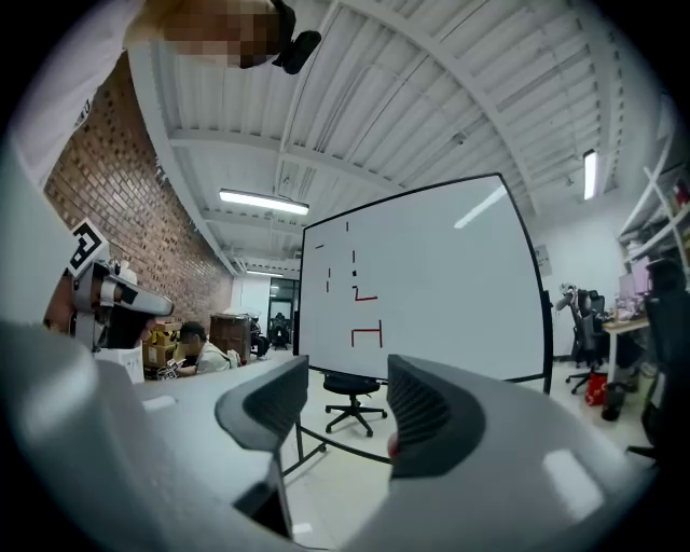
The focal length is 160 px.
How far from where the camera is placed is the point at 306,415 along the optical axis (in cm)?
146.4

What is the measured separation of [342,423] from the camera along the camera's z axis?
130.0cm

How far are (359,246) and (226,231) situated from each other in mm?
3826

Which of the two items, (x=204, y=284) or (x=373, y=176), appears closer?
(x=373, y=176)

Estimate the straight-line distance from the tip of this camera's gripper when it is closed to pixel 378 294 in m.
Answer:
0.646

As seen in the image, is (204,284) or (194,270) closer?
(194,270)

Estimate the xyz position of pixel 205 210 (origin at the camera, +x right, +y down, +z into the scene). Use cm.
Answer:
(-274.8, -124.8, 245.4)

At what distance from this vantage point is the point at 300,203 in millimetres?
2034

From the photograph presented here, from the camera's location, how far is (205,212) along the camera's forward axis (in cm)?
245.6

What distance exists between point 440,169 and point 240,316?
130.65 inches

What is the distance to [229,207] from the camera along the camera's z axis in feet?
8.279

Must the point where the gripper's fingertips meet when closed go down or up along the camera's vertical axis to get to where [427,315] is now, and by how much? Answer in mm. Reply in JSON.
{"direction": "down", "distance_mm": 111}

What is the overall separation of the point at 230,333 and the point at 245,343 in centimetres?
31.1

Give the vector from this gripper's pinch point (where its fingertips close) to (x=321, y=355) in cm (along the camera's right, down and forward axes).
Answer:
(-12.5, 37.8, 70.6)

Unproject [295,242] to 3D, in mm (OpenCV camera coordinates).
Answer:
(-1295, -839, 4012)

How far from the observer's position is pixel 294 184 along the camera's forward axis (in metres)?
2.170

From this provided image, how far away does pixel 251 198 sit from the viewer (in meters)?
1.797

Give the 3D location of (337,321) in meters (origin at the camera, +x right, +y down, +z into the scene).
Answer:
(-0.044, 0.240, 0.809)

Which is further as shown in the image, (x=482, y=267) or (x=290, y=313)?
(x=290, y=313)

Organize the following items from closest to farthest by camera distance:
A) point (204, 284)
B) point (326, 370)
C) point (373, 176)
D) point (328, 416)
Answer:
1. point (326, 370)
2. point (328, 416)
3. point (373, 176)
4. point (204, 284)

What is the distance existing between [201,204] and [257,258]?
2.054 m

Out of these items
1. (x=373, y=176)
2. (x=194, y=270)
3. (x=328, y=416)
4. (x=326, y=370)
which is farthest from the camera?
(x=194, y=270)

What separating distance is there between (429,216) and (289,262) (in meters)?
4.408

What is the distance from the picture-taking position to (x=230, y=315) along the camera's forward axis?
1.737 m

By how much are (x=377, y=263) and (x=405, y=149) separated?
176.4 centimetres

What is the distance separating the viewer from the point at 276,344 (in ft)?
15.858

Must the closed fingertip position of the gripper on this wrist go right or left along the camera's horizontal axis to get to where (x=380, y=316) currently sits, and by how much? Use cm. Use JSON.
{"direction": "right", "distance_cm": 15.7}
